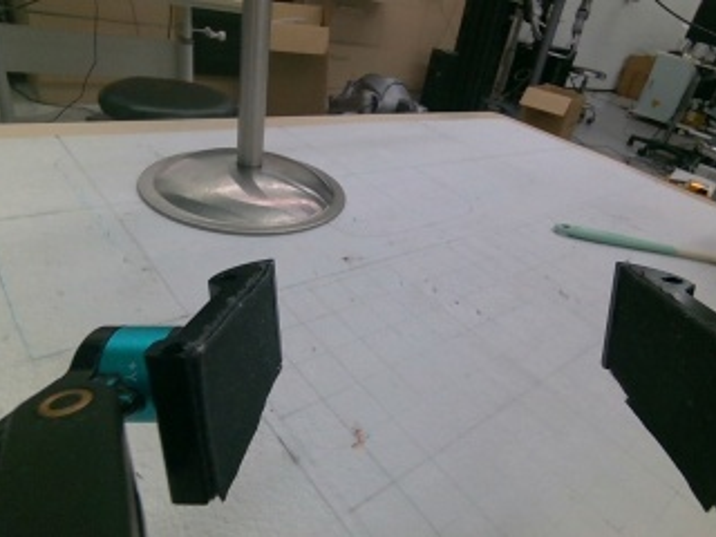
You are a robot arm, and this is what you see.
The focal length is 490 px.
> Tell me: the brush seen at (641, 245) or the spot at (300, 457), which is nearer the camera?
the spot at (300, 457)
> Tell me: the spot at (166, 36) or the spot at (5, 90), which is nearer the camera?
the spot at (5, 90)
> Tell me: the spot at (258, 379) or the spot at (419, 262), which is nearer the camera?
the spot at (258, 379)
> Tell me: the spot at (148, 500) or the spot at (133, 287), which is nearer the camera?
the spot at (148, 500)
